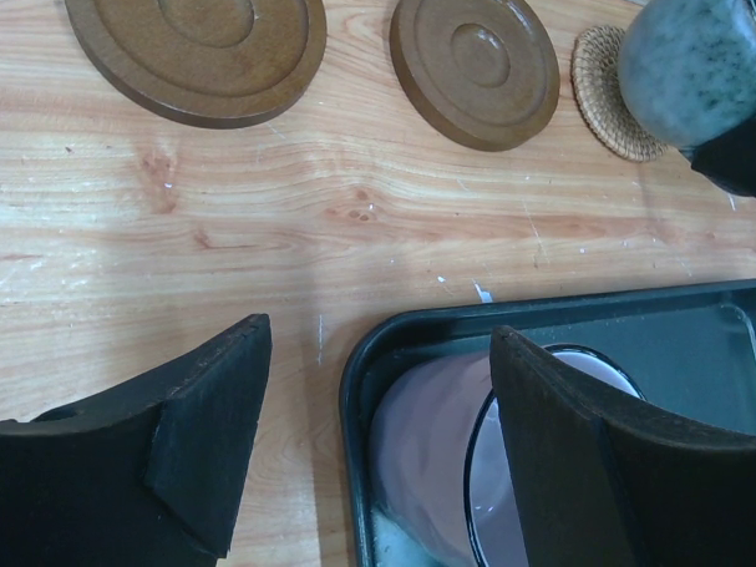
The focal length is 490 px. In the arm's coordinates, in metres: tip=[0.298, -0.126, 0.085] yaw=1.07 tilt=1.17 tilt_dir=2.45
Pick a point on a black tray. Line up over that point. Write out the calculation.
Black tray: at (693, 345)
Spot straight below the gripper: (312, 351)
Offset right in the picture ~ 0.261 m
Offset up in the picture ~ 0.019 m
Picture right, in the arm's axes = (cos(yaw), sin(yaw)) = (cos(1.07), sin(1.07)) = (0.480, 0.877)
Picture up, in the arm's axes = (-sin(yaw), cos(yaw)) = (-0.877, 0.480)
Move = offset right * picture right + offset up * picture up = 0.261 * (0.480, 0.877) + 0.019 * (-0.877, 0.480) = (0.109, 0.238) m
New position = tip + move = (0.298, -0.126) + (0.109, 0.238) = (0.407, 0.112) m
Length of the move = sqrt(0.109**2 + 0.238**2) = 0.262 m
Lined up to begin with (within 0.02 m)? 0.262 >= 0.02, so no
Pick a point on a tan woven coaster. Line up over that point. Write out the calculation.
Tan woven coaster: at (595, 86)
Spot straight below the gripper: (312, 351)
Offset right in the picture ~ 0.176 m
Offset up in the picture ~ 0.181 m
Picture right, in the arm's axes = (cos(yaw), sin(yaw)) = (cos(1.07), sin(1.07)) = (0.480, 0.877)
Picture up, in the arm's axes = (-sin(yaw), cos(yaw)) = (-0.877, 0.480)
Move = offset right * picture right + offset up * picture up = 0.176 * (0.480, 0.877) + 0.181 * (-0.877, 0.480) = (-0.074, 0.241) m
New position = tip + move = (0.298, -0.126) + (-0.074, 0.241) = (0.224, 0.115) m
Length of the move = sqrt((-0.074)**2 + 0.241**2) = 0.252 m
Lined up to begin with (within 0.02 m)? 0.252 >= 0.02, so no
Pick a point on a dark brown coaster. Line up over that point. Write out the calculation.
Dark brown coaster: at (217, 49)
Spot straight below the gripper: (312, 351)
Offset right in the picture ~ -0.055 m
Offset up in the picture ~ 0.126 m
Picture right, in the arm's axes = (cos(yaw), sin(yaw)) = (cos(1.07), sin(1.07)) = (0.480, 0.877)
Picture up, in the arm's axes = (-sin(yaw), cos(yaw)) = (-0.877, 0.480)
Move = offset right * picture right + offset up * picture up = -0.055 * (0.480, 0.877) + 0.126 * (-0.877, 0.480) = (-0.137, 0.012) m
New position = tip + move = (0.298, -0.126) + (-0.137, 0.012) = (0.161, -0.114) m
Length of the move = sqrt((-0.137)**2 + 0.012**2) = 0.138 m
Lined up to begin with (within 0.02 m)? 0.138 >= 0.02, so no
